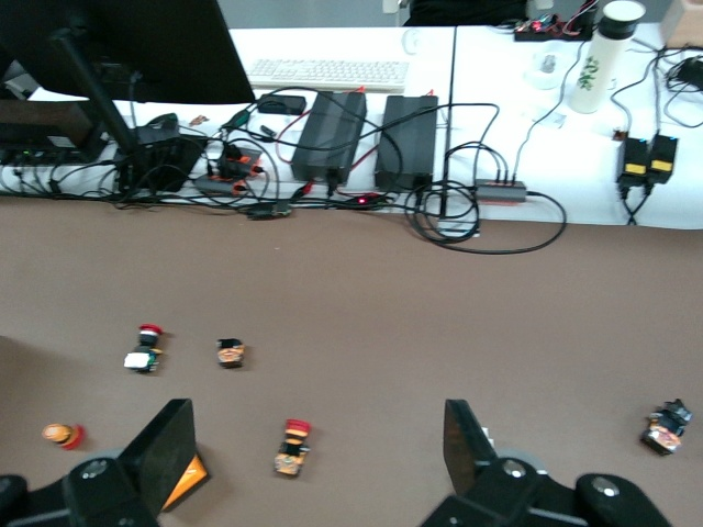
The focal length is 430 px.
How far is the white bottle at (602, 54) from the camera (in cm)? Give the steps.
Actual size ≈ 6.4 cm
Opposite edges: (590, 49), (619, 62)
Size in the image = √((619 − 590)² + (62 − 49)²) = 32 px
Depth = focal length × actual size ÷ size in the image = 430 × 6.4 ÷ 32 = 86.0 cm
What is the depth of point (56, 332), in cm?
78.9
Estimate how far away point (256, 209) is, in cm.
88.4
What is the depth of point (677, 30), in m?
1.030
